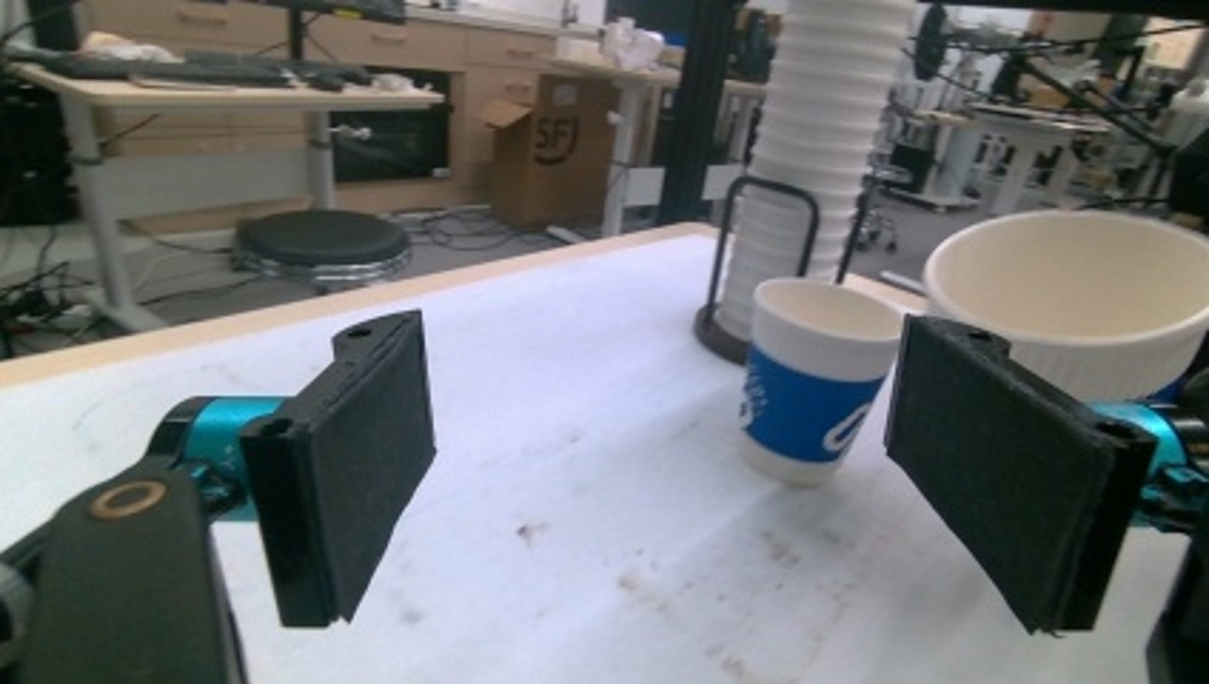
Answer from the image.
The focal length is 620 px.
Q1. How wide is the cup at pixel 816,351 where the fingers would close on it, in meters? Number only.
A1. 0.06

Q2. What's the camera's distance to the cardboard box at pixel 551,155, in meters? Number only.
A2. 2.73

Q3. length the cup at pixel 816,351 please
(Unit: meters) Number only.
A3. 0.11

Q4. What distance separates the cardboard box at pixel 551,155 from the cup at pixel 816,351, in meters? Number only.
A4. 2.60

